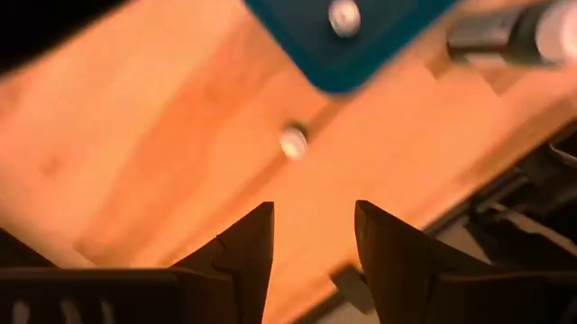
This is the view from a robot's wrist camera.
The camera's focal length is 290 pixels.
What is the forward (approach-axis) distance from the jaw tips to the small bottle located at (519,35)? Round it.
3 in
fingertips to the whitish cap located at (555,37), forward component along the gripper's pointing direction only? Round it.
2 in
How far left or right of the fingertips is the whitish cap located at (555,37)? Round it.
4 in right
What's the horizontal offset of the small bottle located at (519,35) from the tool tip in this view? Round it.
4 in right
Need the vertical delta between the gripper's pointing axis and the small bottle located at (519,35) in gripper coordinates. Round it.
3 in up
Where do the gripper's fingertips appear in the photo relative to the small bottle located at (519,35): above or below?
below
